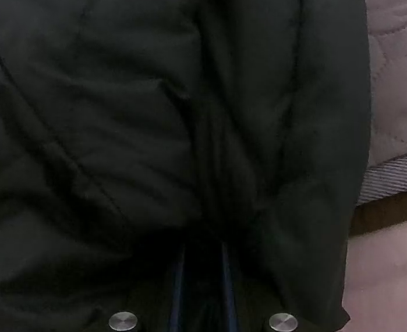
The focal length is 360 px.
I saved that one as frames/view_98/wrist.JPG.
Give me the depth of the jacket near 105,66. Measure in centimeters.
9.1 centimetres
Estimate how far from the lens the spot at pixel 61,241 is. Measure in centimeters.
8.8 centimetres
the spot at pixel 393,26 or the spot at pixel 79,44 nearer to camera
the spot at pixel 79,44
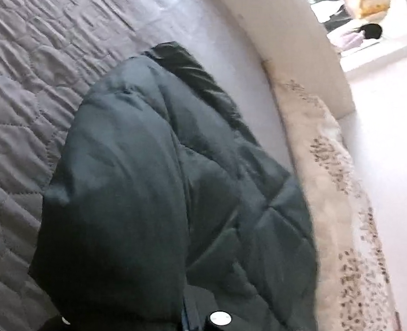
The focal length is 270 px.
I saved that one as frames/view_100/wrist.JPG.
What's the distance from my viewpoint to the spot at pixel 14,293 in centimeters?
10.6 centimetres
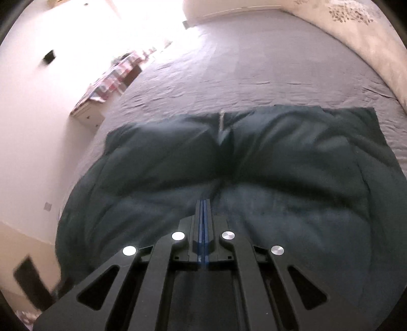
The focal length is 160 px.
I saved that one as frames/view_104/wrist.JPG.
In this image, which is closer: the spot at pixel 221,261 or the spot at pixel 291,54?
the spot at pixel 221,261
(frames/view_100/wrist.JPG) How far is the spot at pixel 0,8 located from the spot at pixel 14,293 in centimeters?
25.8 centimetres
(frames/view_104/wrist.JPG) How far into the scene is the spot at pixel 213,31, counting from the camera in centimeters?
70.1 centimetres
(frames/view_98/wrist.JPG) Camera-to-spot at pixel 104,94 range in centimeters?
8.9 centimetres
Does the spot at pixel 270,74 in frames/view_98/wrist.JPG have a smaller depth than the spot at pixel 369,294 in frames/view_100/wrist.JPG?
yes
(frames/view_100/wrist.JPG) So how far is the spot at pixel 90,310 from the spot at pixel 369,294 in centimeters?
106.3 centimetres
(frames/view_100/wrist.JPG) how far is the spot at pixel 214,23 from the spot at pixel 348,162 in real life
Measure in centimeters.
90.7 centimetres
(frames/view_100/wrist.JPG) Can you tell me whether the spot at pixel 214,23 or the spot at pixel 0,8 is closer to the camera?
the spot at pixel 0,8
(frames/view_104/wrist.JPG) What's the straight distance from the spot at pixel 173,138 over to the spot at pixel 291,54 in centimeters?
43.5 centimetres
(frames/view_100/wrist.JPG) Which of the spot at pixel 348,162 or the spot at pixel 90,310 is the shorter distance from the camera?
the spot at pixel 90,310
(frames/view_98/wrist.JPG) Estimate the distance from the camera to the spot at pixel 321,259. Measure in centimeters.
8.9 centimetres
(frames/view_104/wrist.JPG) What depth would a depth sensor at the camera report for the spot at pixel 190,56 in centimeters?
53.7 centimetres
